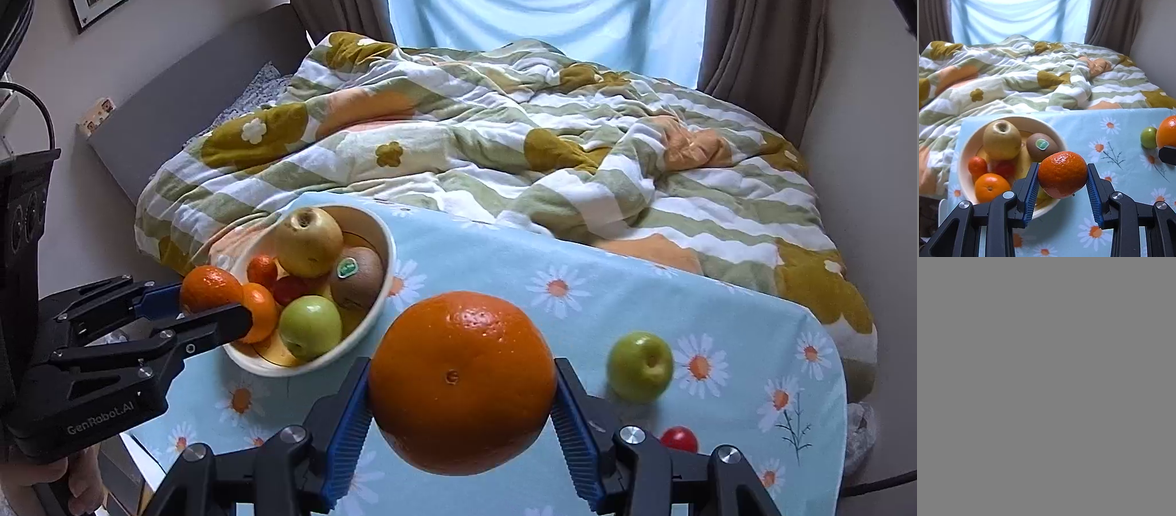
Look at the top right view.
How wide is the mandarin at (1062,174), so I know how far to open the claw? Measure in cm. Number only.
3.6
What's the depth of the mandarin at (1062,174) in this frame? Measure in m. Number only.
0.096
